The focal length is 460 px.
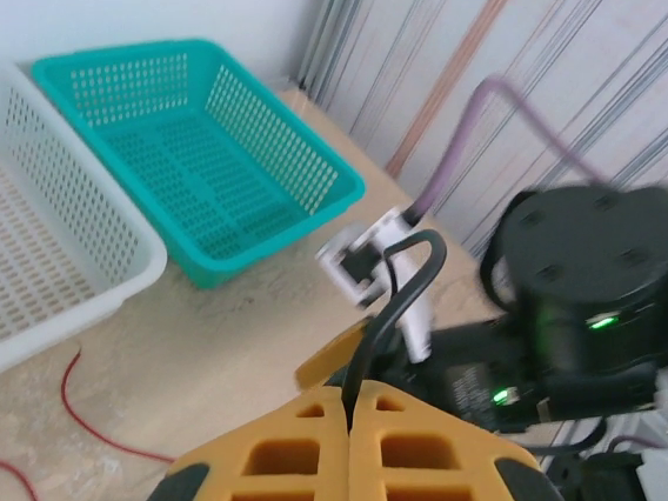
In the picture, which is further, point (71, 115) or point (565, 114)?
point (565, 114)

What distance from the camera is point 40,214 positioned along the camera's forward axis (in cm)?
51.6

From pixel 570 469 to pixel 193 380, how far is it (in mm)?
441

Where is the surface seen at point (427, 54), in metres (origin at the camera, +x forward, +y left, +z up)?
(0.745, -0.155, 0.324)

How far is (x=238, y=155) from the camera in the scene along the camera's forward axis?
69.3 cm

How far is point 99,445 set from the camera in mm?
411

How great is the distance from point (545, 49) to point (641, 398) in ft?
1.873

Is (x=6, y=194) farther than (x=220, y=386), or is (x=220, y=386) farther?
(x=6, y=194)

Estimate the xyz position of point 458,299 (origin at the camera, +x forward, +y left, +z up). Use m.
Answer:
(0.686, -0.186, -0.073)

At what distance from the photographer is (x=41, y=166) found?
50.7 centimetres

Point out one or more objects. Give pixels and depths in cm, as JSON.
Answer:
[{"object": "black housing", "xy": [595, 254], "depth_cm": 16.0}, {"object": "little green light", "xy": [606, 322], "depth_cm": 15.6}]

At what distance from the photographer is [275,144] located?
0.661 meters

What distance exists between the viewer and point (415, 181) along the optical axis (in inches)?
33.76

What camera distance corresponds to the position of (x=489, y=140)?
73.0cm

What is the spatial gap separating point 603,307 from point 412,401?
10.3 cm

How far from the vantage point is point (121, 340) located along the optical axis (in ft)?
1.552

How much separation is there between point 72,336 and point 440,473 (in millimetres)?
484

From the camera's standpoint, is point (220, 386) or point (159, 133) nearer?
point (220, 386)
